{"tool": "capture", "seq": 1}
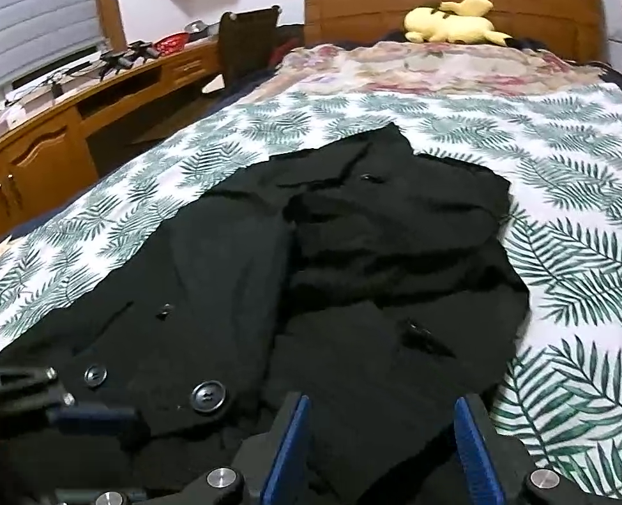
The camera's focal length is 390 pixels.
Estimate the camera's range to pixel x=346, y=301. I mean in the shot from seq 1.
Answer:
The camera is 301 mm from pixel x=346, y=301.
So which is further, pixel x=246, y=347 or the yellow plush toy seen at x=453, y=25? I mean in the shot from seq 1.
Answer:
The yellow plush toy seen at x=453, y=25, it's more distant.
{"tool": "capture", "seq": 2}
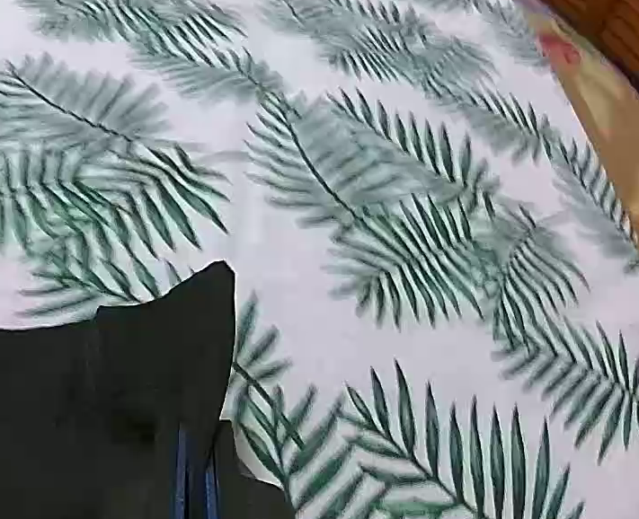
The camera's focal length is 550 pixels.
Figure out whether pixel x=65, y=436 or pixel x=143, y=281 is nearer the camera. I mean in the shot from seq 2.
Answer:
Closer: pixel x=65, y=436
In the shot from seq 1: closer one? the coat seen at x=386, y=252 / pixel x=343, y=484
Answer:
Closer: pixel x=343, y=484
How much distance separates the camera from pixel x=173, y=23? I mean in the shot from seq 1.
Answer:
It's 1946 mm away.
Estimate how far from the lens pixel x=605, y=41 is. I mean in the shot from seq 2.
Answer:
Roughly 768 mm from the viewpoint.
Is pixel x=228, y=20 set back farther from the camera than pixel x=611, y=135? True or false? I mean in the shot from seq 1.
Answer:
true
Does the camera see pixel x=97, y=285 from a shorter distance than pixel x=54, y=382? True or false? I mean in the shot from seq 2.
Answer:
false
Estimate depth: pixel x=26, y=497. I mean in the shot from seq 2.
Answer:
I'd say 117 mm.
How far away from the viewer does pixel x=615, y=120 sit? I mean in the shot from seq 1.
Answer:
Estimated at 553 mm.
